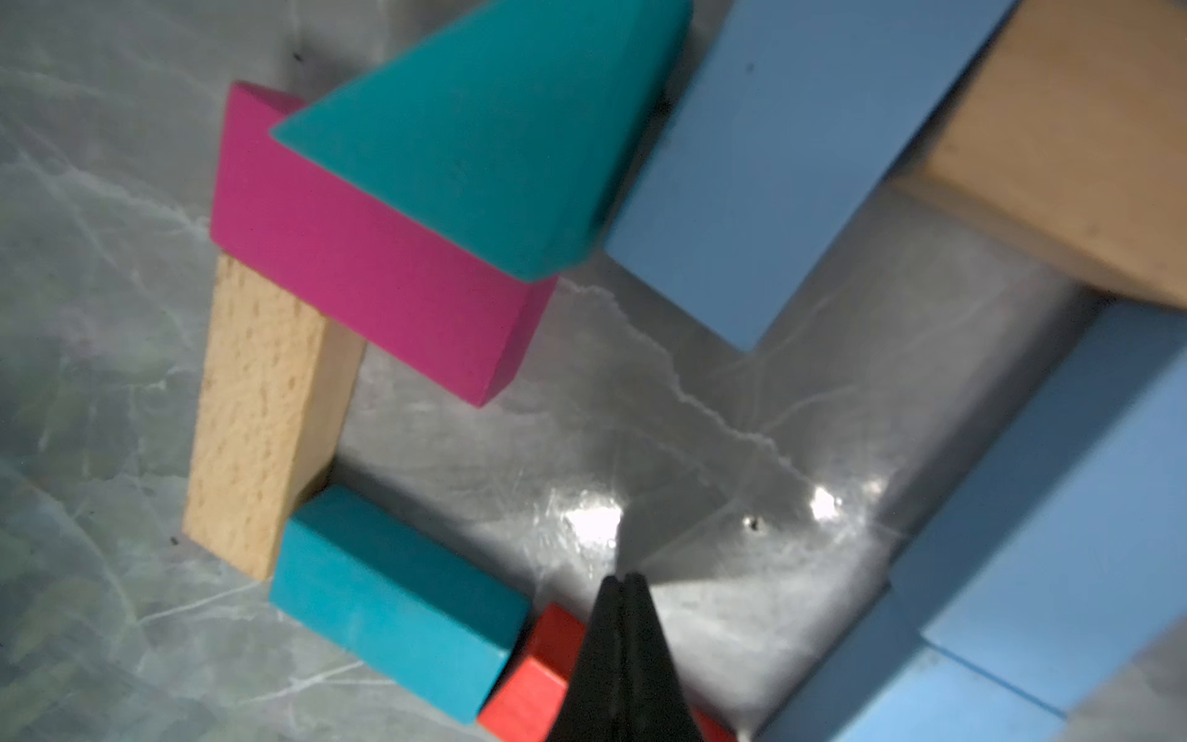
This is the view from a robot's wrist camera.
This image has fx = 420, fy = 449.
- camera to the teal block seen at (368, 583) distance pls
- Approximately 0.097 m.
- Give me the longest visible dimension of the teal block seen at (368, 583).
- Approximately 0.059 m.
